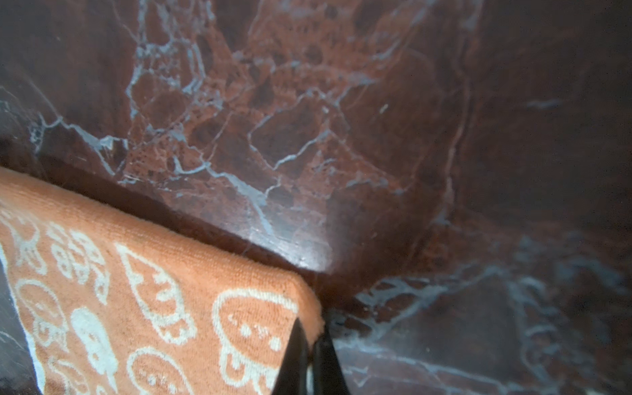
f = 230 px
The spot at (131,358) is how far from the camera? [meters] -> 0.144 meters.
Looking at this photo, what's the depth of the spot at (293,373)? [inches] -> 2.5 inches.
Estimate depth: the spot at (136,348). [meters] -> 0.137 meters.
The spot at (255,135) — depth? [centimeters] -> 7.9 centimeters.
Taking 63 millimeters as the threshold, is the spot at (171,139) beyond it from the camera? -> Yep.
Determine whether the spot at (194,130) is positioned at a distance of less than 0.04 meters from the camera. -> Nope.
